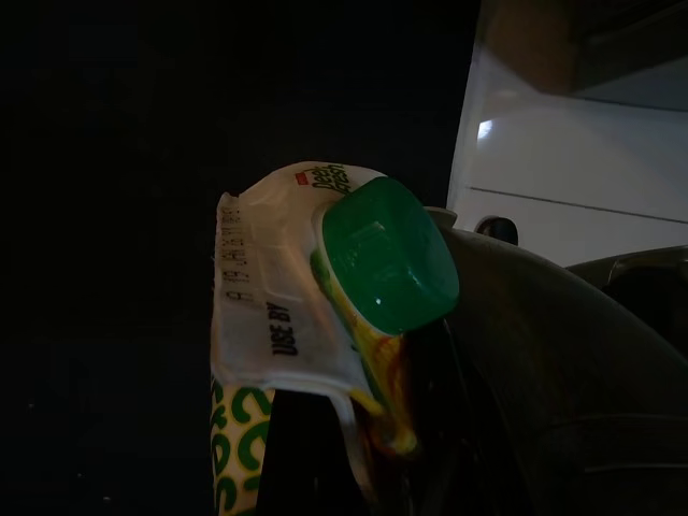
camera depth of the carton near (311, 323): 7.0 cm
closer to viewer the spot at (358, 446) vs the spot at (630, 228): The spot at (358, 446)
the spot at (576, 229) z-depth: 59.8 cm
viewer distance to the spot at (521, 92): 56.0 cm
